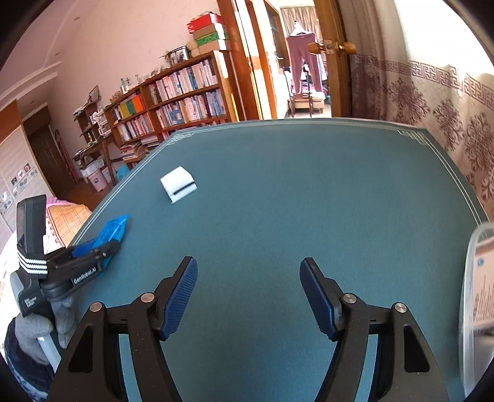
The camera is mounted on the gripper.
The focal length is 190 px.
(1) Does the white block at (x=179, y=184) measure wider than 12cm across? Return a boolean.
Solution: false
